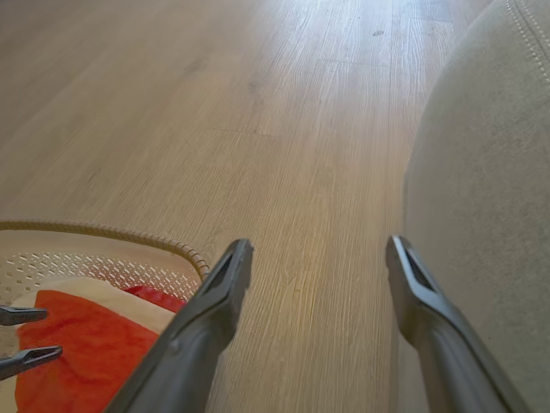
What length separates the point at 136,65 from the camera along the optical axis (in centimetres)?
83.6

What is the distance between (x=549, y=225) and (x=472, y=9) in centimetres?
110.2

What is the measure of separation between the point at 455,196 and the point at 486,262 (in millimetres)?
61

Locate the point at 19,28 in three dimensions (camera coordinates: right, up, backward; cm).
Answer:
(-74.5, 52.3, -102.1)

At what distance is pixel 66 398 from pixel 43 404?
21 mm

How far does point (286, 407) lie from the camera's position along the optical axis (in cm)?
37.3

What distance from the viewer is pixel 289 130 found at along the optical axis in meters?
0.65

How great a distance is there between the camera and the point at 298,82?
74.7cm

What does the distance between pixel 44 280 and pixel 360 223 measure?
40.0cm

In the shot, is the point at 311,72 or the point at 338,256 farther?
the point at 311,72

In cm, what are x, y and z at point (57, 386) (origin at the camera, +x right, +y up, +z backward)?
(-19.7, -16.4, -33.0)

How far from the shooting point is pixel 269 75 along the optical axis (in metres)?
0.77

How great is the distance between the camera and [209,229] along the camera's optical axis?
1.722 feet

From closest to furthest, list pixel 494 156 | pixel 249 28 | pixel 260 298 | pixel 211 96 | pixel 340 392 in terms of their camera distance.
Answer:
pixel 494 156
pixel 340 392
pixel 260 298
pixel 211 96
pixel 249 28

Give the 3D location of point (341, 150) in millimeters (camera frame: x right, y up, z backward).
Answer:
(124, 103, -608)

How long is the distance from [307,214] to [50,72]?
75.1 cm

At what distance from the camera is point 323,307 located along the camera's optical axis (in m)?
0.44

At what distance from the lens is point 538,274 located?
0.13 m

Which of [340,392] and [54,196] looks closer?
[340,392]

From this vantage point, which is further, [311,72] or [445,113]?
[311,72]

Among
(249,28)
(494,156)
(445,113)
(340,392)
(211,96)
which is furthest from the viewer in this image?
(249,28)

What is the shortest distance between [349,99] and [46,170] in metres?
0.59

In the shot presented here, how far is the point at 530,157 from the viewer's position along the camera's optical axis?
15.7 cm
